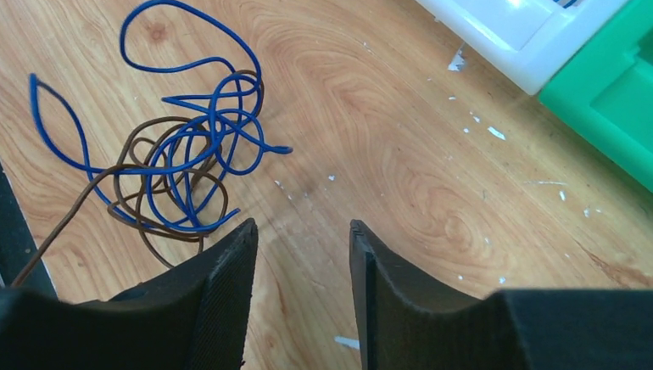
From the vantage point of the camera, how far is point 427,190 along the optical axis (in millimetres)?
165

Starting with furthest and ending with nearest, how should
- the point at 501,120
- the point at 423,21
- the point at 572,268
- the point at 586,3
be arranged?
the point at 423,21 > the point at 501,120 > the point at 572,268 > the point at 586,3

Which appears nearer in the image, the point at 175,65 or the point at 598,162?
the point at 598,162

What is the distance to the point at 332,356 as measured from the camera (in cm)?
14.9

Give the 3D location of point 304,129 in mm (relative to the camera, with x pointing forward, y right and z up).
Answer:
(183, -11, 28)

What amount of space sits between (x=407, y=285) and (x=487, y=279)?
86 mm

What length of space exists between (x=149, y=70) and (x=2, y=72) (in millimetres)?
105

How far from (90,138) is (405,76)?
6.87 inches

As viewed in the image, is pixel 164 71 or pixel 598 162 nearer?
pixel 598 162

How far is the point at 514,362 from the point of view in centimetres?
3.4

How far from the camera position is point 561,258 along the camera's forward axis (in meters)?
0.149

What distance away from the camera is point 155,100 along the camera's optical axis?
0.201 metres

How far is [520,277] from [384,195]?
0.064 m

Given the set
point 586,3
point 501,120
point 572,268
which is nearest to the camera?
point 586,3

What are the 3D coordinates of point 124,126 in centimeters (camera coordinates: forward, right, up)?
(19.8, -11.2, 3.2)

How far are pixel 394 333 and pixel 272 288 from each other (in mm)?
102

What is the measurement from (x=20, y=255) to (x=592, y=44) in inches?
11.05

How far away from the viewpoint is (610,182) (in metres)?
0.156

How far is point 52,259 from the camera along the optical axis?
17.9cm

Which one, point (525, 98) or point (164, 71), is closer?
point (525, 98)

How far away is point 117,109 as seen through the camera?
0.202 m

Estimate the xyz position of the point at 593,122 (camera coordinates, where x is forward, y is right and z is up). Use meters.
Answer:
(0.132, 0.096, 0.022)

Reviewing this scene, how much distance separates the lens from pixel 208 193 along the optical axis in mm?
177
